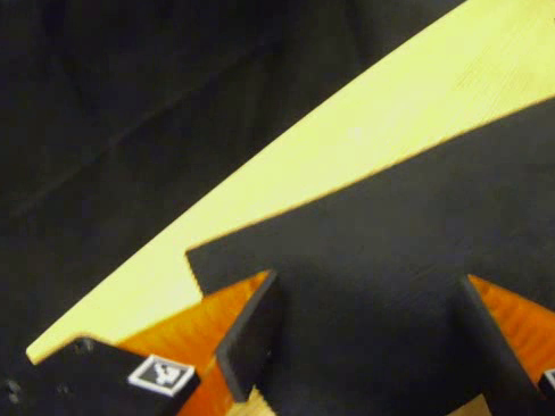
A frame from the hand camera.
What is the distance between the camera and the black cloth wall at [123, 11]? ~14.1 inches
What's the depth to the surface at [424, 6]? ~23.0 inches
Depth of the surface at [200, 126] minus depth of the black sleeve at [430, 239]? ~16.6 inches
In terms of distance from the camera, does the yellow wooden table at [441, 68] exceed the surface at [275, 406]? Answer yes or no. yes
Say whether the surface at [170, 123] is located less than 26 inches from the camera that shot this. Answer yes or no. yes
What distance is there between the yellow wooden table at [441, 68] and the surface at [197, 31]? ~14.8 inches
